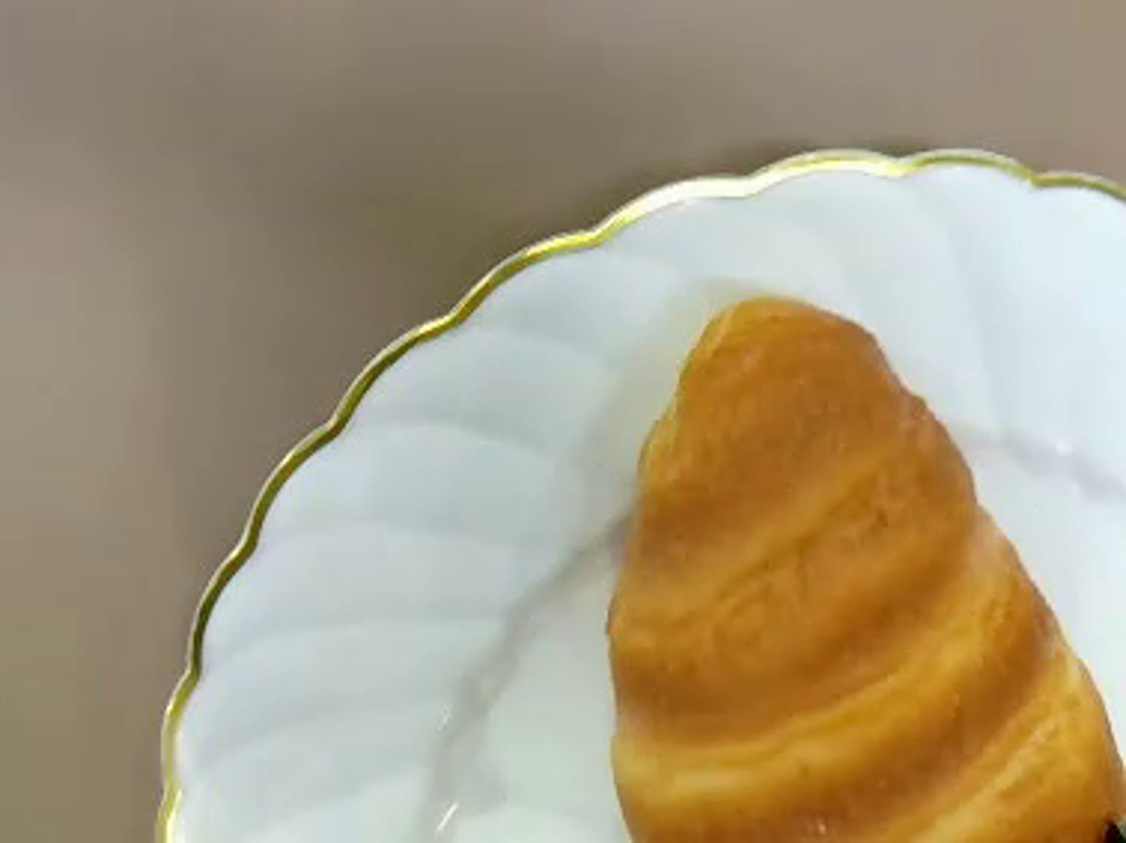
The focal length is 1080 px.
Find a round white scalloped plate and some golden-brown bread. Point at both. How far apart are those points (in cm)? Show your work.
Round white scalloped plate: at (370, 621), depth ≈ 14.5 cm
Golden-brown bread: at (844, 713), depth ≈ 12.8 cm
Gap in the image plane ≈ 6.4 cm
Depth gap = 14.5 − 12.8 = 1.7 cm
Total distance = √(gap in the image plane² + depth gap²) = √(6.4² + 1.7²) = 6.6 cm
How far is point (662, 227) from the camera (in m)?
0.130
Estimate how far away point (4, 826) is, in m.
0.158
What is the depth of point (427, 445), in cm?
13.7
